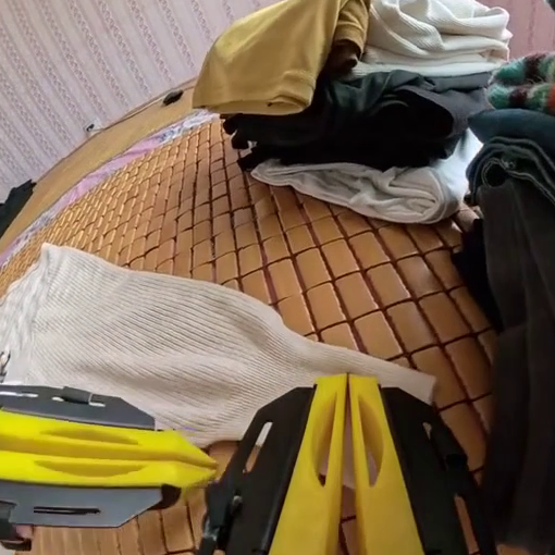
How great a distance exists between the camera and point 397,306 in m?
0.24

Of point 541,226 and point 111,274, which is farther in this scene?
point 111,274

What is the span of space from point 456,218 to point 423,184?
0.05 m

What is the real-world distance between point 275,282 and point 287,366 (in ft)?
0.31

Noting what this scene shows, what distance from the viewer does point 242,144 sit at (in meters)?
0.46

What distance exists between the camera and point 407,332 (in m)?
0.22

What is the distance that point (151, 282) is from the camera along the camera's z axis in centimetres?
37.6

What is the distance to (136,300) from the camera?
0.36 metres

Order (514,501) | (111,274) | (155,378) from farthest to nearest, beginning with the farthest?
(111,274), (155,378), (514,501)

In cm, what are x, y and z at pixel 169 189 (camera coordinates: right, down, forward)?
(-20.3, -17.0, 57.6)

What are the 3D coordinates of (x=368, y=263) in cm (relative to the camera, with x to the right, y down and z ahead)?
(8.3, -1.5, 28.3)

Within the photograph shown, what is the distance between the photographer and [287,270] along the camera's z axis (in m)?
0.31

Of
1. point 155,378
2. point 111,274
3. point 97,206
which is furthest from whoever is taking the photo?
point 97,206

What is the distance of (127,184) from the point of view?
705 millimetres

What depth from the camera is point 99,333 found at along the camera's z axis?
356mm

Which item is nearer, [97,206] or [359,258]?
[359,258]

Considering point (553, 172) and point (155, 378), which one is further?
point (155, 378)

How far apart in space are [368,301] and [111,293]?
344 millimetres

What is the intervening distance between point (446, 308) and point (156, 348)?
27.9 cm

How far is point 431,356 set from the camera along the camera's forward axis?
20.3 centimetres

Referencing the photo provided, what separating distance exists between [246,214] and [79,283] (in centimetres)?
30.2

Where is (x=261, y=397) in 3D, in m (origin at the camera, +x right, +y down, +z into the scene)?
(-0.014, 0.091, 0.226)
